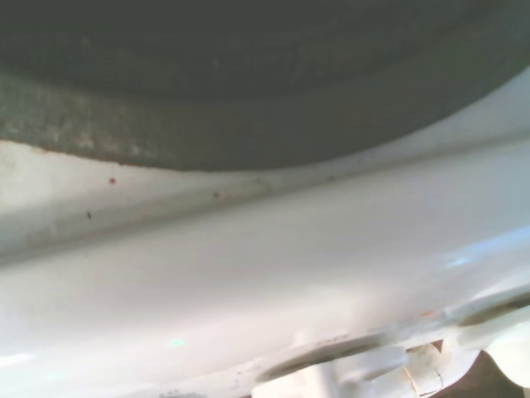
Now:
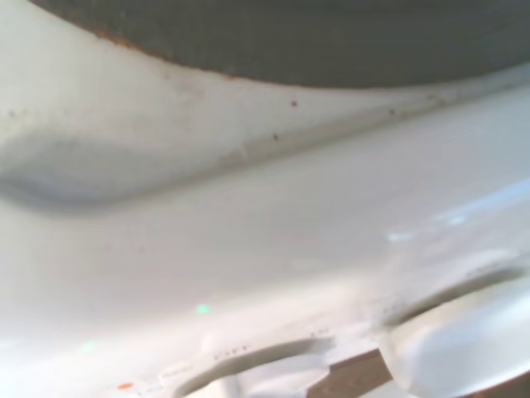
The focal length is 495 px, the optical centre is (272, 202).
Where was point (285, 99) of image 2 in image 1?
[103, 176]
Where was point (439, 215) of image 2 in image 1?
[246, 309]
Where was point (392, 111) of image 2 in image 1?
[216, 194]
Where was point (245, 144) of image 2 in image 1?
[56, 221]
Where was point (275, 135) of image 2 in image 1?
[89, 213]
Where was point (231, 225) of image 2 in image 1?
[14, 315]
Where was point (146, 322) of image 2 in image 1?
out of view
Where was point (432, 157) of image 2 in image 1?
[242, 250]
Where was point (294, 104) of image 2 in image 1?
[112, 181]
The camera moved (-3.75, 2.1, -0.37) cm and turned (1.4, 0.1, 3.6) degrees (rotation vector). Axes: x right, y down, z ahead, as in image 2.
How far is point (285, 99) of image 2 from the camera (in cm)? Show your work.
In image 1: (103, 176)
Lens distortion: small
With the camera's turn undone = (103, 176) rotated by (-1.4, -0.1, -3.6) degrees = (101, 199)
Disparity in x = 101 − 285 = -184 px
Pixels from centre = 101 − 272 = -171 px
Depth = (focal length × move right − pixels from centre × move ahead) / disparity = (495 × (-3.75) − (-171) × (-0.37)) / (-184) = (-1856.25 − 63.27) / (-184) = -1919.52 / (-184) = 10.4 cm
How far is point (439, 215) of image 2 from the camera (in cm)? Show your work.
In image 1: (246, 309)
Lens distortion: small
With the camera's turn undone = (246, 309) rotated by (-1.4, -0.1, -3.6) degrees = (252, 323)
Disparity in x = 252 − 439 = -187 px
Pixels from centre = 252 − 272 = -20 px
Depth = (focal length × move right − pixels from centre × move ahead) / disparity = (495 × (-3.75) − (-20) × (-0.37)) / (-187) = (-1856.25 − 7.4) / (-187) = -1863.65 / (-187) = 10.0 cm
